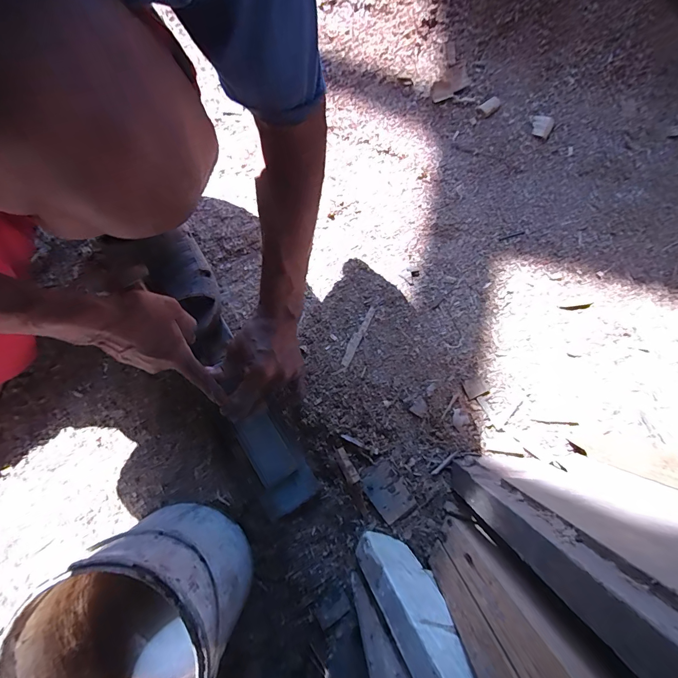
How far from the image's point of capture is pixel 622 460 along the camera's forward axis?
0.46m

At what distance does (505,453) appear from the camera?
54.9 cm

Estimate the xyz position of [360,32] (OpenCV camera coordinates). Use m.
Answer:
(0.037, -0.525, 0.654)

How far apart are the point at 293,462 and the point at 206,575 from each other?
6.33 inches

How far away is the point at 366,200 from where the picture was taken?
0.65m

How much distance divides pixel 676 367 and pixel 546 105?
0.48 meters

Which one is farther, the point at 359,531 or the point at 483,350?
the point at 483,350

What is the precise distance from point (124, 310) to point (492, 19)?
0.74 metres

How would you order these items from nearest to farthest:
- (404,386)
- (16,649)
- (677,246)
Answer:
(16,649) < (404,386) < (677,246)

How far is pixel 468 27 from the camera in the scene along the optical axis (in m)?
0.64

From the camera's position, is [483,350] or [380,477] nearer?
[380,477]

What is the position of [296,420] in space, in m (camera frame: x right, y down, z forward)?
(-0.062, 0.117, 0.554)

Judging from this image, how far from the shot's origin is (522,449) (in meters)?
0.55

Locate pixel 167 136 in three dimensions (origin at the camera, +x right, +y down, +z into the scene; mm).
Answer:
(-91, -108, 204)

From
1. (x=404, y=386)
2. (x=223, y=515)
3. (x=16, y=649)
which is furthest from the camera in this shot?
(x=404, y=386)

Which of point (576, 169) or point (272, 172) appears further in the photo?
point (576, 169)

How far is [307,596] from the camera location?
51.0 centimetres

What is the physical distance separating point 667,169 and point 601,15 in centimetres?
27.8

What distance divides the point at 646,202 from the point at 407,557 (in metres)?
0.69

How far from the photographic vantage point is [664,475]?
15.75 inches

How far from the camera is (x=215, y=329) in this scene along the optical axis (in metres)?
0.56

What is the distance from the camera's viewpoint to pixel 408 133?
65.9cm

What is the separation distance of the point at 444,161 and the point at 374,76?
18.9 centimetres
